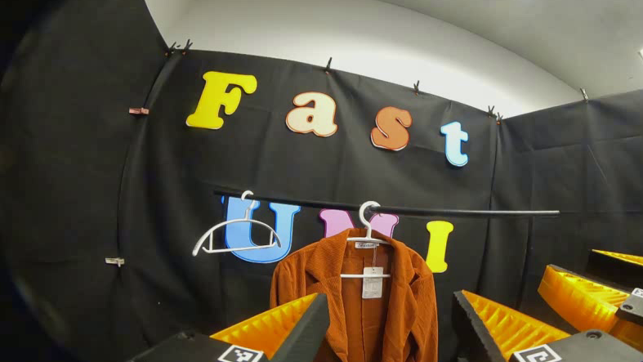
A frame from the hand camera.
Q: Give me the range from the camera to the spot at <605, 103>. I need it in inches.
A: About 27.0 in
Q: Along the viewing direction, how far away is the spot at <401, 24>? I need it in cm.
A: About 189.2 cm
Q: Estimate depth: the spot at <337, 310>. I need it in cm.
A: About 49.9 cm
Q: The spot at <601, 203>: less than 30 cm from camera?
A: No
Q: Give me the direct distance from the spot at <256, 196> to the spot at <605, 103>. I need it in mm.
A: About 1733 mm
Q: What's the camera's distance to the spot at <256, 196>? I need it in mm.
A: About 765 mm
